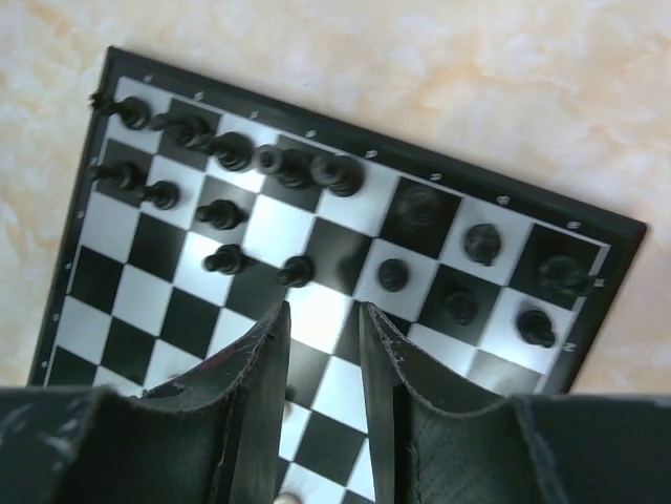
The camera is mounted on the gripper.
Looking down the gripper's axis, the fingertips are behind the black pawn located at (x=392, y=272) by 3 centimeters.
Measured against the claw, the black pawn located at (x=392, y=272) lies right.
